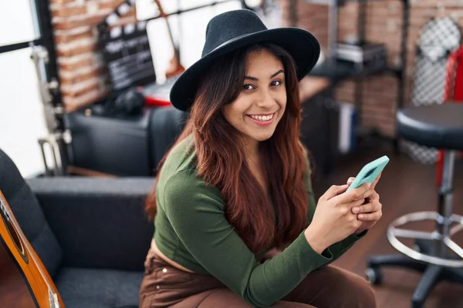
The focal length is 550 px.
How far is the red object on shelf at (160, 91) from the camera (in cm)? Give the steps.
Endpoints: (141, 92), (178, 78)
True span ≈ 17.9 cm
Apparent span = √((178 − 141)² + (92 − 78)²) = 40 px
Distance from the camera = focal length × true span / apparent span = 550 × 17.9 / 40 = 246.1 cm
